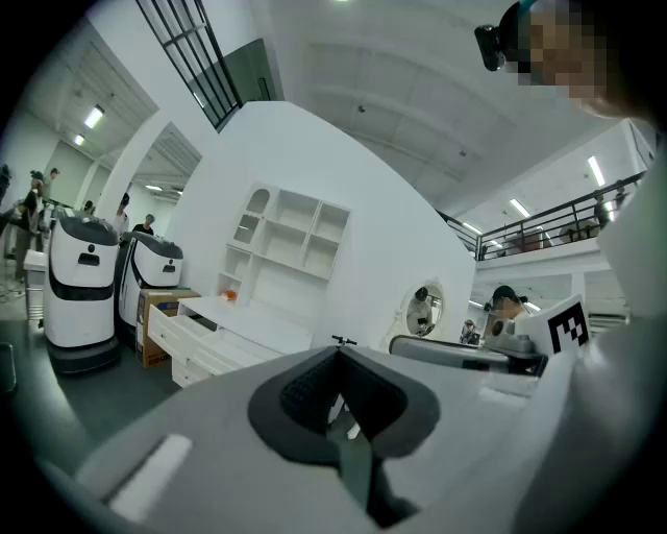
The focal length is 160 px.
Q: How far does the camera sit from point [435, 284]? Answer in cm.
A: 145.7 cm
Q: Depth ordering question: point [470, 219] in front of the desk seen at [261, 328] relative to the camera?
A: No
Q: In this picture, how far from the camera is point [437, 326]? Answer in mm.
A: 1431 mm
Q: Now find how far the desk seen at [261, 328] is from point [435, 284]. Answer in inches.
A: 64.6 in
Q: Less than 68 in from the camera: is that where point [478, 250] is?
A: No
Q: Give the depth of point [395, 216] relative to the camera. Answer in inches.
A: 61.6 in
